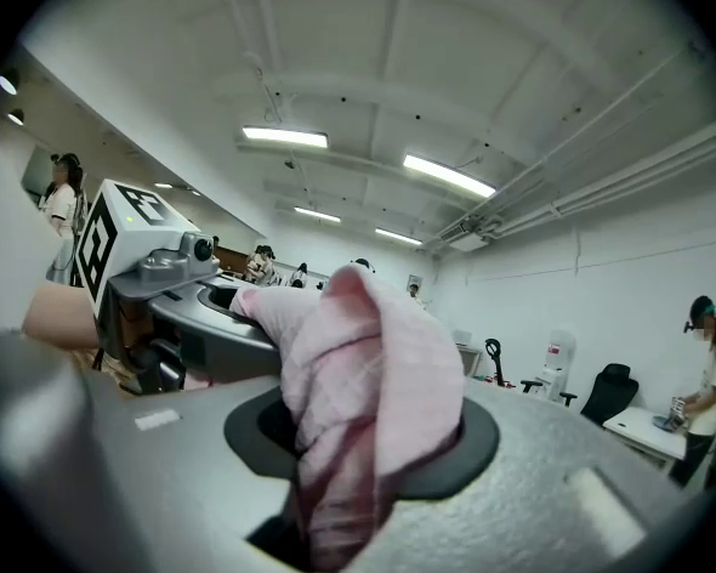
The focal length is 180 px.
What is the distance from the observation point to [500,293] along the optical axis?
269.5 cm

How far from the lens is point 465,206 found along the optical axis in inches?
113.95

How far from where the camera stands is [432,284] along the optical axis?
5.375 meters

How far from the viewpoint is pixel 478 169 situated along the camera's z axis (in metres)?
2.205

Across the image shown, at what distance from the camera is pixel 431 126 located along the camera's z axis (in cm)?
183.4

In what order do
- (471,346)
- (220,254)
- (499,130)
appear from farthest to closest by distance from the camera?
(220,254) > (471,346) > (499,130)

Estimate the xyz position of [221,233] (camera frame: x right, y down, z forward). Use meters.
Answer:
(-4.285, -1.589, 4.854)

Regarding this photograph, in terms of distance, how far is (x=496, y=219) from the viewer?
2.473m

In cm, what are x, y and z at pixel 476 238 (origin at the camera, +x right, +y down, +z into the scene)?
(230.0, -91.1, 309.7)

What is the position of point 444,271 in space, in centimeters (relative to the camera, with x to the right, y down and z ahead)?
(252.4, -42.3, 499.5)

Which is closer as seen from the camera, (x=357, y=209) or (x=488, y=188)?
(x=488, y=188)

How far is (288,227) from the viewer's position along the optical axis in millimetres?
5302

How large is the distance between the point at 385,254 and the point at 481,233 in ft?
9.444

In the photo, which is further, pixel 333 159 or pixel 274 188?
pixel 274 188

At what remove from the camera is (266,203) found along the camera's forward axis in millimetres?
4681

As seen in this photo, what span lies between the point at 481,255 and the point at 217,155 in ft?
18.516

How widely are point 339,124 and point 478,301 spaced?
4.018 metres

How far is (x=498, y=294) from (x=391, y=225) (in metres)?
3.165

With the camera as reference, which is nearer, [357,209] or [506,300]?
[506,300]

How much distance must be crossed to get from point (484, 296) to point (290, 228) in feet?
17.736

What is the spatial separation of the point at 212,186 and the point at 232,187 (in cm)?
57.4

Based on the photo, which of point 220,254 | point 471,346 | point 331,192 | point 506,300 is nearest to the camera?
point 506,300

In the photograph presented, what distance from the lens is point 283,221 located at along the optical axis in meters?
5.307
